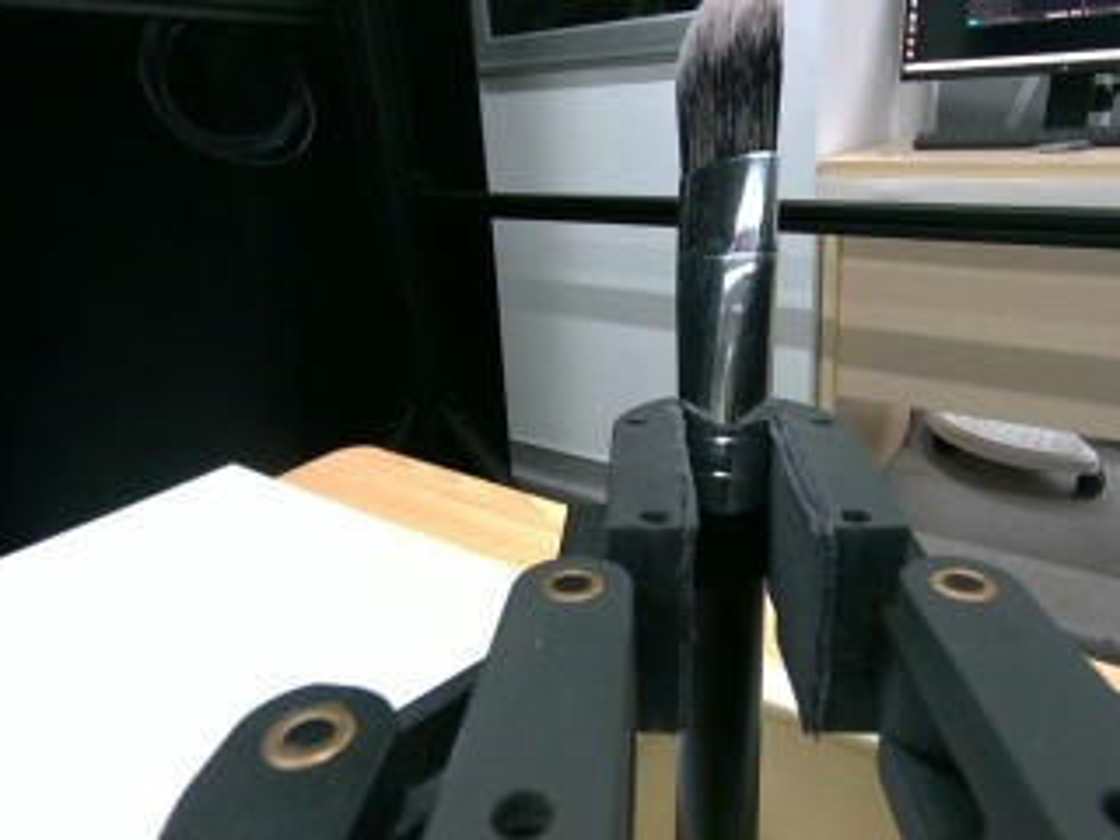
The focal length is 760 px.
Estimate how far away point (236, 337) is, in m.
1.361
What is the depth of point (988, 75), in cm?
143.8
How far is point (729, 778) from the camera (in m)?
0.090
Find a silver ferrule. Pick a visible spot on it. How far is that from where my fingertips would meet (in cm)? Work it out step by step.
Where the fingertips would meet: pixel (720, 463), depth: about 11.2 cm
Silver ferrule: pixel (729, 208), depth: about 8.2 cm
Ahead = object depth - fingertip depth = 8.2 - 11.2 = -3.0 cm
Right of the fingertips: about -0.1 cm
Down from the fingertips: about -2.9 cm
Distance = sqrt(ahead^2 + right^2 + down^2) = sqrt((-3.0)^2 + (-0.1)^2 + (-2.9)^2) = 4.2 cm
